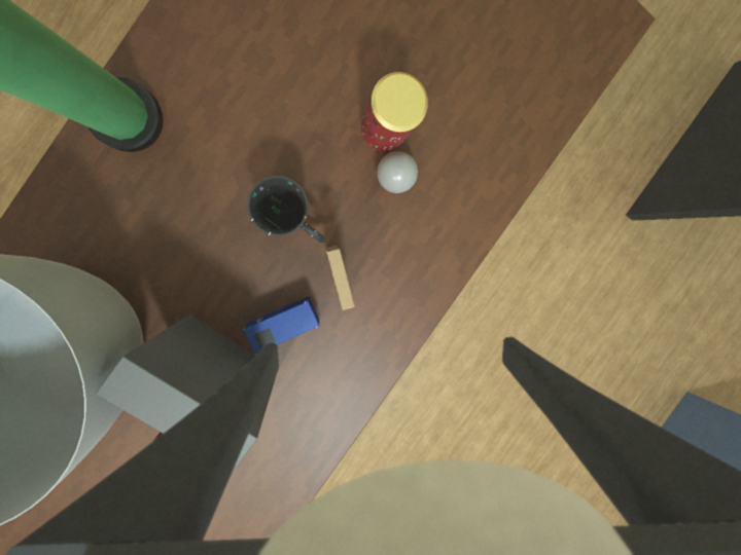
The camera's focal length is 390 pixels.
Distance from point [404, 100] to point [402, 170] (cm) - 9.5 cm
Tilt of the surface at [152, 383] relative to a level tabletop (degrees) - 1 deg
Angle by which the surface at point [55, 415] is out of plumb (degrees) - 24 deg
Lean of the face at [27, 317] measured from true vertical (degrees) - 90 deg
